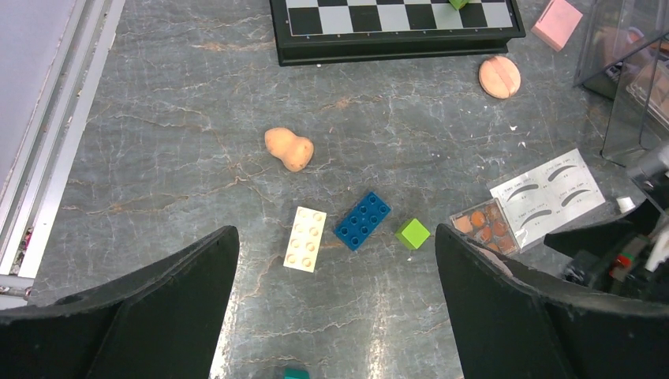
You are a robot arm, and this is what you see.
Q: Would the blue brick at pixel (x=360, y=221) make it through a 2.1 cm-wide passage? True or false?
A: false
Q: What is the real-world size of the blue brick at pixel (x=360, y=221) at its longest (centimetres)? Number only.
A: 6.4
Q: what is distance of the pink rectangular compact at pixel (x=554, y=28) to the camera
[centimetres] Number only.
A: 48.1
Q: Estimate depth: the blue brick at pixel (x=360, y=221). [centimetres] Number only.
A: 37.9
